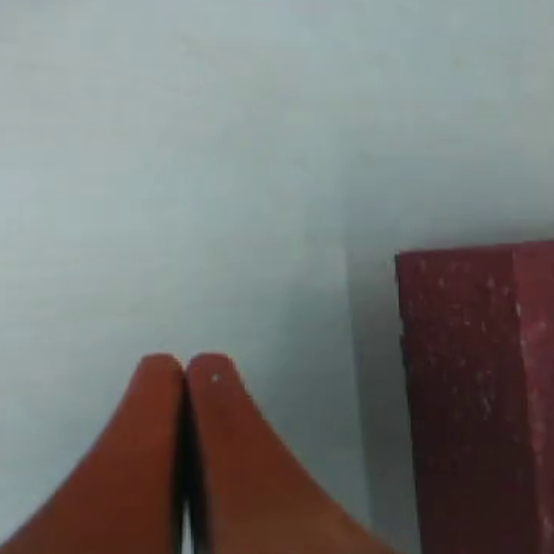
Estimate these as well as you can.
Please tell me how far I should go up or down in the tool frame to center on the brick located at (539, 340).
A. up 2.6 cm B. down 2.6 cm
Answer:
B.
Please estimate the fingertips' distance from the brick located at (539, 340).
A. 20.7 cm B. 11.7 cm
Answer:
B.
